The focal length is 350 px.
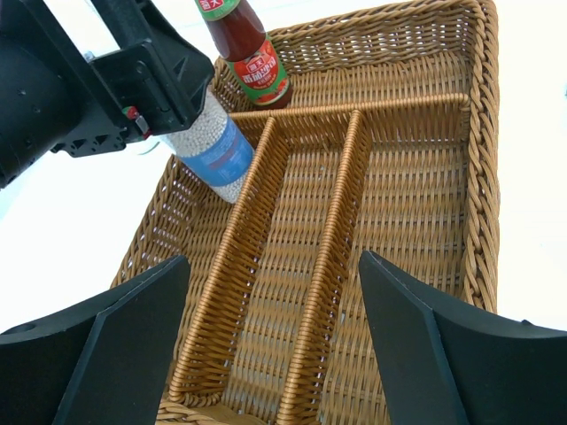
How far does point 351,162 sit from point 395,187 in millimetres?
52

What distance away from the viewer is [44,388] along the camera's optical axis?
0.202 ft

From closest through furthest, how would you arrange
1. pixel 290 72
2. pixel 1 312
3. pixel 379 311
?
pixel 379 311 < pixel 290 72 < pixel 1 312

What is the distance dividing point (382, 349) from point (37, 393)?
9.6 centimetres

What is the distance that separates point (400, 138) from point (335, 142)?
62 mm

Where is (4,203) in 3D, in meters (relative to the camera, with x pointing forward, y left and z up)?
(0.598, 0.486, 0.021)

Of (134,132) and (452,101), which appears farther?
(452,101)

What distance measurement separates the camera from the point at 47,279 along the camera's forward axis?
45.0cm

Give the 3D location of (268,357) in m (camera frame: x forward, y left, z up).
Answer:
(0.278, 0.013, -0.114)

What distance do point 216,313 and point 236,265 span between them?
0.04 metres

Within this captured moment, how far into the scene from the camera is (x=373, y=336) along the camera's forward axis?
128 mm

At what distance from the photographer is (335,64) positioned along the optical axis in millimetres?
396

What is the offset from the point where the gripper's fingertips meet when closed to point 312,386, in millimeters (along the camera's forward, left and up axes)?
(84, -23, -96)

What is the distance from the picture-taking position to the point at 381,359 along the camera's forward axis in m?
0.12

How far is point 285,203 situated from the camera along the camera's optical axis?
34.2 cm

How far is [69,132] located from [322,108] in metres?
0.20

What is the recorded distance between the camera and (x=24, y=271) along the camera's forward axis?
47.9cm

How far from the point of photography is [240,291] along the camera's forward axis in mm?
299

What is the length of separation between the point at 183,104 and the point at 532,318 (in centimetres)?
25.9

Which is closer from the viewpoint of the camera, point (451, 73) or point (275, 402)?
point (275, 402)

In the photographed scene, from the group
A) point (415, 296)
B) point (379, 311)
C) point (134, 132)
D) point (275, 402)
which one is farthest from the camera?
point (275, 402)

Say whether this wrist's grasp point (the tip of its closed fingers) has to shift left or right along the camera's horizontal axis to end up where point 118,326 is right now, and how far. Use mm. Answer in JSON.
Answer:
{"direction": "left", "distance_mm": 37}

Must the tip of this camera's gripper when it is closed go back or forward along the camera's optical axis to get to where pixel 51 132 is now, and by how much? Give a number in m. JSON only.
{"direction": "forward", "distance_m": 0.023}

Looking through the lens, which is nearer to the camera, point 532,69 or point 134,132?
point 134,132

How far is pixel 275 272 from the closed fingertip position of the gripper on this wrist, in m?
0.17

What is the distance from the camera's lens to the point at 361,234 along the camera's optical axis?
29.4 centimetres

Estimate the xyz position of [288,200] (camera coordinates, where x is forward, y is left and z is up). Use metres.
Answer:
(0.342, -0.003, 0.015)
